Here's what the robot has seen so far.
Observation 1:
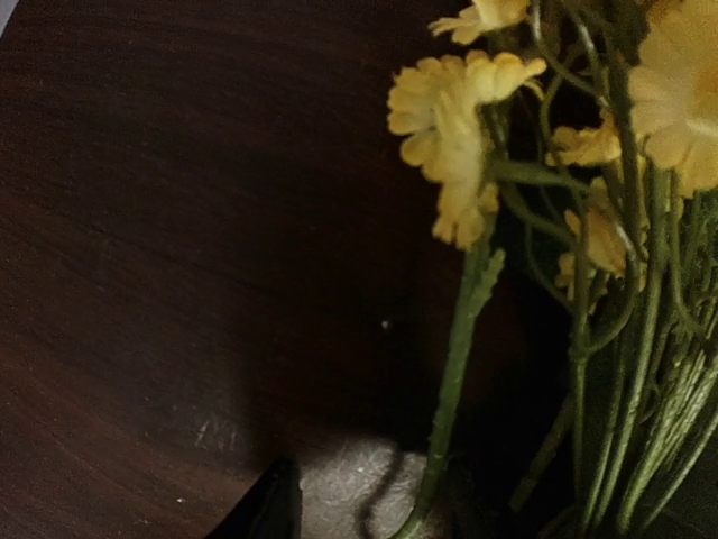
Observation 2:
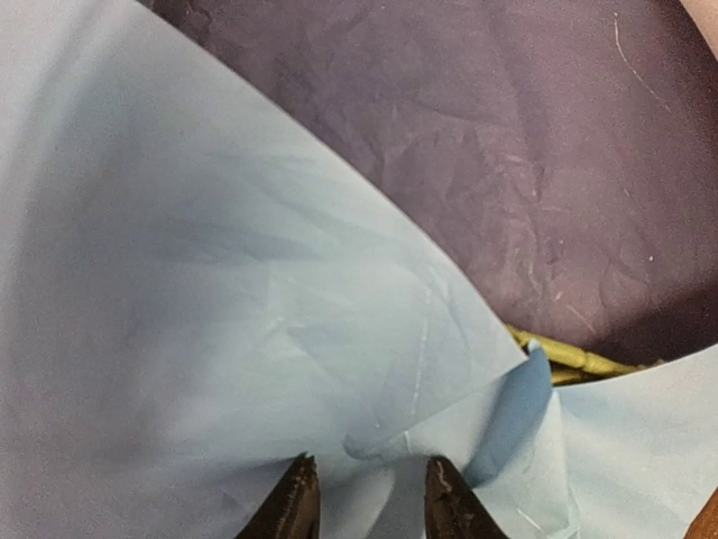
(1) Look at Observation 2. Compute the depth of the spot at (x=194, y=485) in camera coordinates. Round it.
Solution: around 9 cm
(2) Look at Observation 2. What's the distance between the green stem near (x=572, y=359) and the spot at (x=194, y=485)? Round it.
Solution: around 11 cm
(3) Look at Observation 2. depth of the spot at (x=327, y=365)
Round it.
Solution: around 9 cm
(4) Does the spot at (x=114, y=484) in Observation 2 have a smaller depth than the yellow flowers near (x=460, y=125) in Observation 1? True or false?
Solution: false
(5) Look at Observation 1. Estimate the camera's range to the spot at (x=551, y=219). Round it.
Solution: around 6 cm
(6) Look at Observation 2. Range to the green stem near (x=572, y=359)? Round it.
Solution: around 9 cm
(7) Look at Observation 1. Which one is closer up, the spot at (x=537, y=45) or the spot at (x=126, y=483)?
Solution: the spot at (x=537, y=45)
